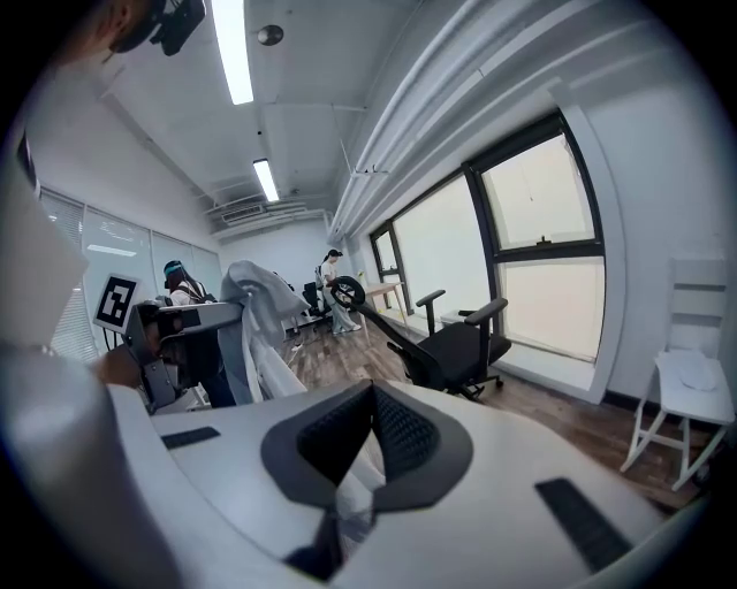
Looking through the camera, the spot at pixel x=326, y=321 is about 4.15 m away.
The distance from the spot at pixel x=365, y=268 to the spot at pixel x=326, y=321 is 1.63 m.
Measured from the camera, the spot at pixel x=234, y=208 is 2.95 m away.
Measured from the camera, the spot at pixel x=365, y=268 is 3.66 m away.
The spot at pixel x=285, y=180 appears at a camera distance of 2.92 m.
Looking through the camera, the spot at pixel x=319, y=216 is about 4.10 m away.
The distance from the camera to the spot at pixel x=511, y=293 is 1.30 m.
